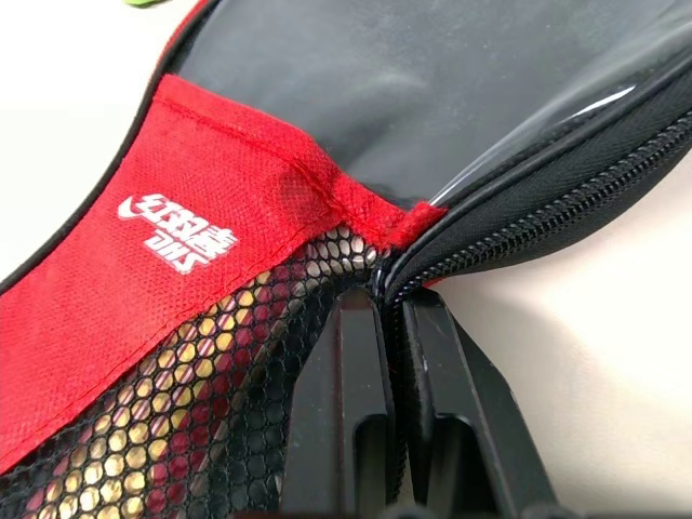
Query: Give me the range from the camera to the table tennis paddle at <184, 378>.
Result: The table tennis paddle at <184, 378> lies at roughly 9 cm from the camera.
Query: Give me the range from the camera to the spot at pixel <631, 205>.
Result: The spot at pixel <631, 205> lies at roughly 9 cm from the camera.
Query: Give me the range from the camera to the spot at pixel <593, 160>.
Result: The spot at pixel <593, 160> lies at roughly 7 cm from the camera.
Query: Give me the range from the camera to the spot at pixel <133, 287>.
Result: The spot at pixel <133, 287> lies at roughly 11 cm from the camera.
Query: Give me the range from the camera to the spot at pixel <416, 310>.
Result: The spot at pixel <416, 310> lies at roughly 8 cm from the camera.
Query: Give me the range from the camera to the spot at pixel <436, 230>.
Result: The spot at pixel <436, 230> lies at roughly 8 cm from the camera.
